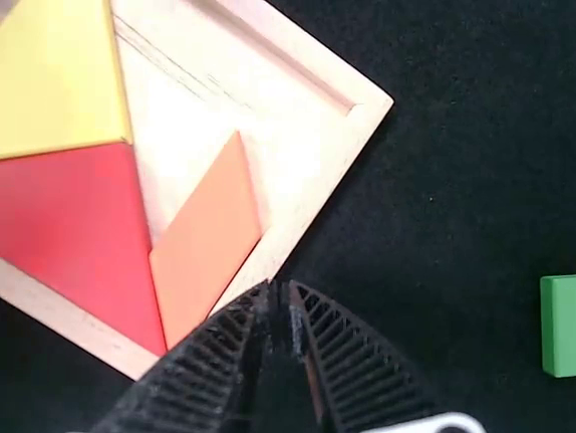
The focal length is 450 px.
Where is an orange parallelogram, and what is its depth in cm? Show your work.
Location: (205, 246)
Edge pixels: (173, 219), (240, 266)
Size in pixels = sqrt((240 - 173)^2 + (266 - 219)^2) = 82 px
True size ≈ 2.7 cm
Depth = focal length * true size / size in pixels = 450 * 2.7 / 82 = 14.8 cm
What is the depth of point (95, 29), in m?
0.15
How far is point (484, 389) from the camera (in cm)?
16.8
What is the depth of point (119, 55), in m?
0.15
